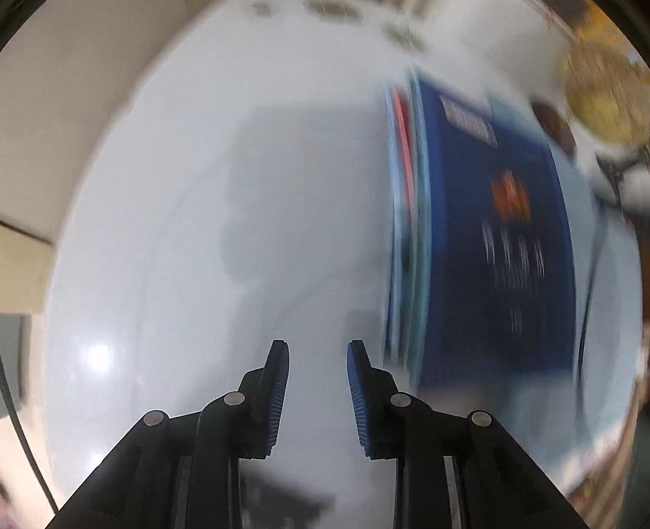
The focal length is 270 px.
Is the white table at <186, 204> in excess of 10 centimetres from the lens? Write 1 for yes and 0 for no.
1
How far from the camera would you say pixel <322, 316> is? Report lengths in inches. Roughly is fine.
approx. 7 inches
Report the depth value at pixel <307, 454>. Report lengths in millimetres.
approx. 163 millimetres
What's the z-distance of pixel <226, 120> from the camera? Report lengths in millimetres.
approx. 202 millimetres
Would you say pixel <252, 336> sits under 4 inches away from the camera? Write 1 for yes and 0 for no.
0
